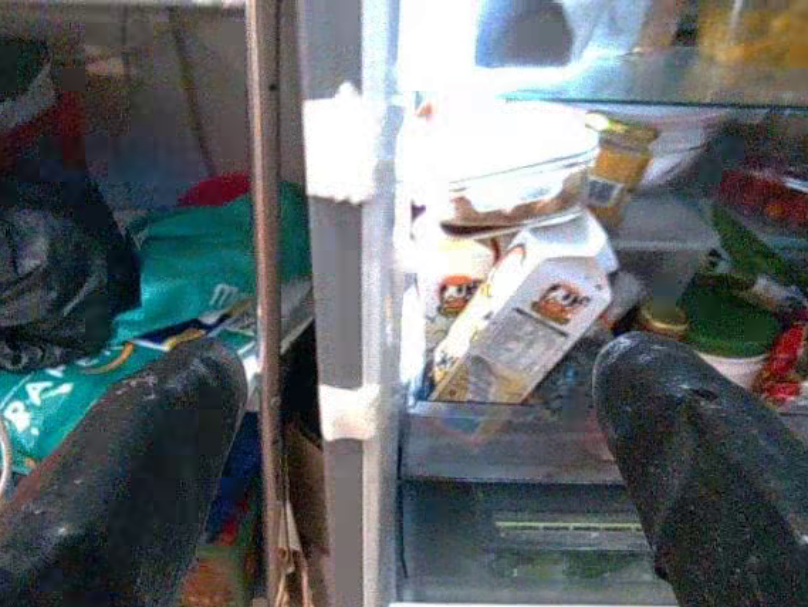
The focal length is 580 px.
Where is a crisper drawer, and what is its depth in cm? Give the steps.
Position in the image: (483, 543)
Edges: (537, 603), (539, 485)
Size in the image = sqrt((539 - 537)**2 + (603 - 485)**2) = 118 px
True size ~ 11.1 cm
Distance from the camera = focal length * true size / size in the image = 580 * 11.1 / 118 = 54.6 cm
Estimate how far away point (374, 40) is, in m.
0.21
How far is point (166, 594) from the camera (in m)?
0.07
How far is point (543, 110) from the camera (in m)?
0.41
